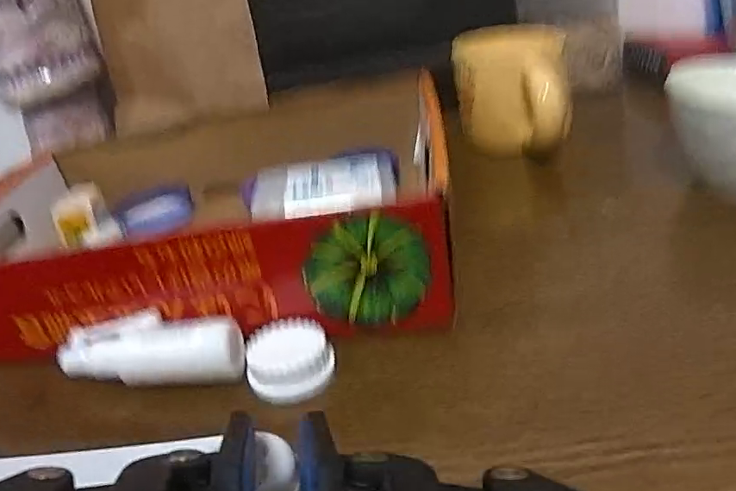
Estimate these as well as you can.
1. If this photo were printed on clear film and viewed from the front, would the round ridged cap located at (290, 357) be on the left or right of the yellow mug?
left
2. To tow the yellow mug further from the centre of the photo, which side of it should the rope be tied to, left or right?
right
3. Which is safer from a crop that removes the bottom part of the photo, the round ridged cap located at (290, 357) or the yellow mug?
the yellow mug
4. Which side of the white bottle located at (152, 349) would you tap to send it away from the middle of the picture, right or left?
right
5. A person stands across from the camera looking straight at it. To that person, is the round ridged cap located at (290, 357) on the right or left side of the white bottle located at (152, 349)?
left
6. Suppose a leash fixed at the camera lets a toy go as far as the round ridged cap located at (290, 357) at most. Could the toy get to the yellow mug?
no
